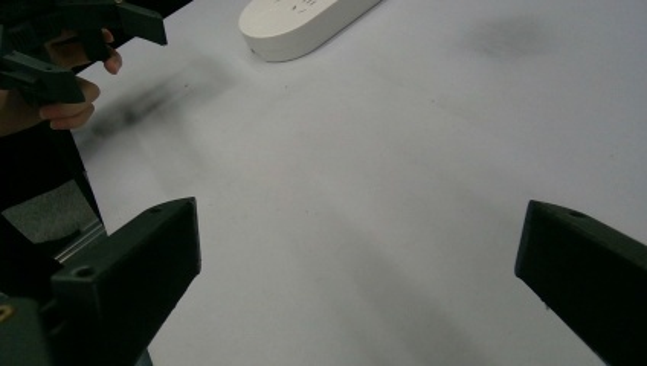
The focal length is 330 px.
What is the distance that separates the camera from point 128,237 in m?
0.063

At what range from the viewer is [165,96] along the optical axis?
36.3 cm

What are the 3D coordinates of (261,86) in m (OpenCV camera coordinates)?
(-0.059, -0.095, 0.322)

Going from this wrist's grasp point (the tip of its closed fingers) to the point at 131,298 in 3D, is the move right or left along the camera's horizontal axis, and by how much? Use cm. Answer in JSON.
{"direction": "left", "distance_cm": 4.3}

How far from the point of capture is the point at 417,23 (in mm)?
304

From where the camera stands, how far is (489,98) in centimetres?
23.5

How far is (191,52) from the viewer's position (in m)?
0.398

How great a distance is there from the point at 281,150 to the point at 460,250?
15.2cm

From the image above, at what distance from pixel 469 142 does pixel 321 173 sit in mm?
103

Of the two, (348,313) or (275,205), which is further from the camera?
(275,205)

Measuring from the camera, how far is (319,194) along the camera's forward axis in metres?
0.234

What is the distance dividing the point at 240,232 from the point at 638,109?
0.263 m

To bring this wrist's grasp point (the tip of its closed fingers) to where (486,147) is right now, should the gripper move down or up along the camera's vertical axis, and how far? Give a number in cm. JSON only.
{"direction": "up", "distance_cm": 3.2}

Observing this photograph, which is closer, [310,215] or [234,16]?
[310,215]

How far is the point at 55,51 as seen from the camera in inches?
11.30

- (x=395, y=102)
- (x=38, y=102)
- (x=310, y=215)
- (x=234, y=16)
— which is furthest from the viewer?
(x=234, y=16)

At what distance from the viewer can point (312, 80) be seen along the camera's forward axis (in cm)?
30.4

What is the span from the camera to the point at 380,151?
237 mm

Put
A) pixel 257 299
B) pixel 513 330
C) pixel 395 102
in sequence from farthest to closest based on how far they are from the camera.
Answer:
pixel 395 102 → pixel 257 299 → pixel 513 330

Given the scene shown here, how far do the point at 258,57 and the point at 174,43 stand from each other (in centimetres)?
15.1

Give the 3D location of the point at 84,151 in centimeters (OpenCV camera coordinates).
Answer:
(-25.4, -3.5, 35.2)

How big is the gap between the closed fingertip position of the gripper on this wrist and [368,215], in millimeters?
104

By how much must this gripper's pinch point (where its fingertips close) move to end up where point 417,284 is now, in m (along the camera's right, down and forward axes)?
(0.043, 0.047, 0.070)

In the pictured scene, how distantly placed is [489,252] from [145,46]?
0.480m

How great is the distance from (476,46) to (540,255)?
235 millimetres

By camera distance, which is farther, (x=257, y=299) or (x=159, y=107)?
(x=159, y=107)

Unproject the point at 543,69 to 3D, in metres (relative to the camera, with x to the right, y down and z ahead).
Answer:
(0.158, -0.082, 0.234)
